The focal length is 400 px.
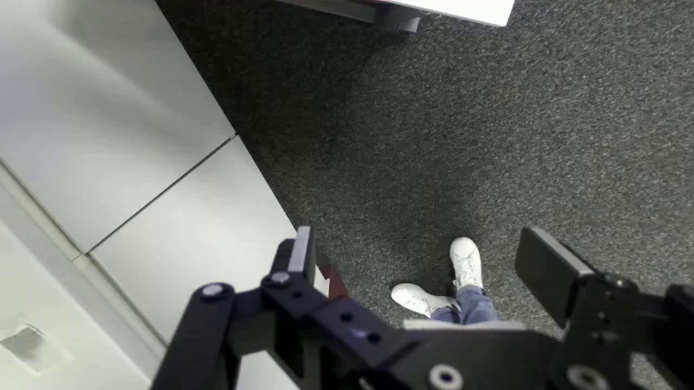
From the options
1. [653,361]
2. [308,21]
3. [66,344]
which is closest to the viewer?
[653,361]

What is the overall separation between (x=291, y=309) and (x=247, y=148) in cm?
131.8

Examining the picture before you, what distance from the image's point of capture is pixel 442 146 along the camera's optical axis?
4.462ft

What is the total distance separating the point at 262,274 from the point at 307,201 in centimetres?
47.7

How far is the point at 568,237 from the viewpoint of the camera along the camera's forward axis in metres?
1.483

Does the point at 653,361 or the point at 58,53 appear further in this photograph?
the point at 58,53

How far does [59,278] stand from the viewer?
481mm

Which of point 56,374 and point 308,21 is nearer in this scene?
point 56,374

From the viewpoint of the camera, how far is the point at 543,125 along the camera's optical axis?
4.282ft

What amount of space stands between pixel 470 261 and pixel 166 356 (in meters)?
1.489

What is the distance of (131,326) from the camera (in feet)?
1.820

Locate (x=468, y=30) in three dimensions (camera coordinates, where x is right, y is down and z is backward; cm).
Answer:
(36.7, -50.6, -119.6)

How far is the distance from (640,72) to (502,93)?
400mm

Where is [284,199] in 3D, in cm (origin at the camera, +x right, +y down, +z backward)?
(-22.8, 0.6, -144.6)

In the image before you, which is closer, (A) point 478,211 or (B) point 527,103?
(B) point 527,103

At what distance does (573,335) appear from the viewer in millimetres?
87

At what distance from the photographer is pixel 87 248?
0.540m

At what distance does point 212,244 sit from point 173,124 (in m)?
0.303

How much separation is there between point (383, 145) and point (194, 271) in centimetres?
80.8

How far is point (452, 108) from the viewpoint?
1.302 metres

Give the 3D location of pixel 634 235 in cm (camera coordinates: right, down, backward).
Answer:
(105.7, 13.8, -146.1)

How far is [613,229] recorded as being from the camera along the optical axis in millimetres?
1457

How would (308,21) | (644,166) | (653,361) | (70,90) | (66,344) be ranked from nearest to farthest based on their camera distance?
1. (653,361)
2. (66,344)
3. (70,90)
4. (308,21)
5. (644,166)
